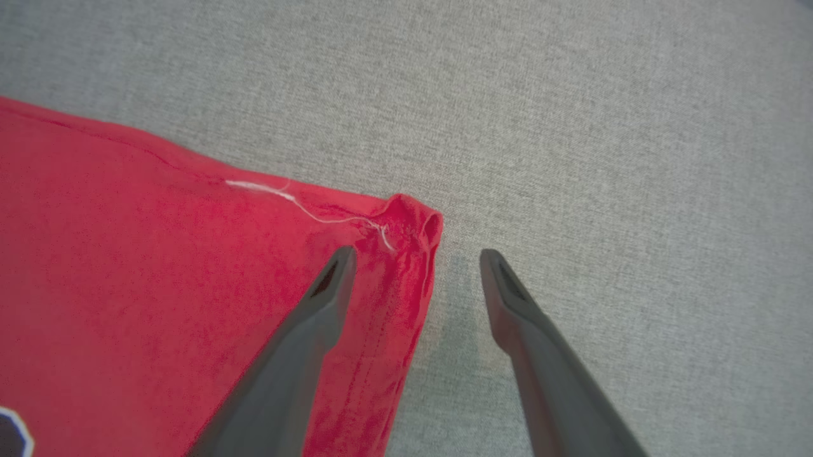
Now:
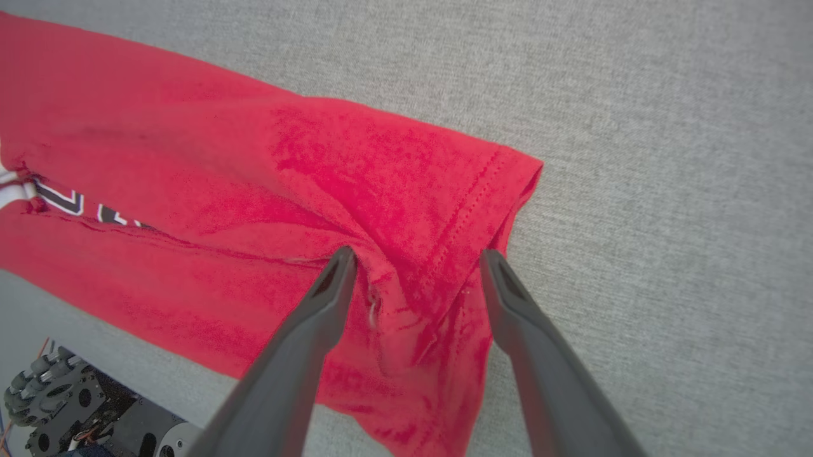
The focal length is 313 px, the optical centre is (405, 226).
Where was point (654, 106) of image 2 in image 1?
[479, 413]
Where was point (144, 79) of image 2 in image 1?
out of view
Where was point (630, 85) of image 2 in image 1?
[459, 393]
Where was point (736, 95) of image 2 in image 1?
hidden
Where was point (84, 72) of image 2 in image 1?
out of view
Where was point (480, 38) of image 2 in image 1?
hidden
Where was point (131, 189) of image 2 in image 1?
out of view
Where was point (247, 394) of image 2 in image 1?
on the gripper
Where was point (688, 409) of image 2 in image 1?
out of view
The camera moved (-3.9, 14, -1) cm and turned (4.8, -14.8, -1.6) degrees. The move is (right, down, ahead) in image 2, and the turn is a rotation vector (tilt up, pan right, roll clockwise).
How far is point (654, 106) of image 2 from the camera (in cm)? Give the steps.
Same point in image 1: (479, 413)
Lens distortion: small
Without the rotation = (479, 413) rotated by (-4.8, 14.8, 1.6) degrees = (573, 477)
Parallax in y = 477 - 106 = 371 px
Pixels from centre = 477 - 226 = 251 px
Depth = (focal length · move down - pixels from centre · move ahead) / parallax = (313 · 14 - 251 · (-1)) / 371 = (4382 - (-251)) / 371 = 4633 / 371 = 12.5 cm
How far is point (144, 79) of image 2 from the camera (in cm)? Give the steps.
Same point in image 1: out of view, so can't triangulate
Estimated depth ≈ 16.6 cm
